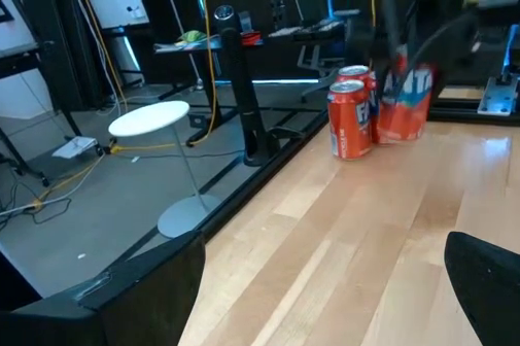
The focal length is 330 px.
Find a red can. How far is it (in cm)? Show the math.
Position in the image: (348, 92)
Endpoints: (346, 80), (352, 158)
Apparent size = √((352 - 346)² + (158 - 80)²) = 78 px
Physical size ≈ 12.7 cm
Distance = focal length · physical size / apparent size = 330 · 12.7 / 78 = 53.7 cm
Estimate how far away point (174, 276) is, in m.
0.086
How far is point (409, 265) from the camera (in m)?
0.367
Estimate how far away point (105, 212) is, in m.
2.455
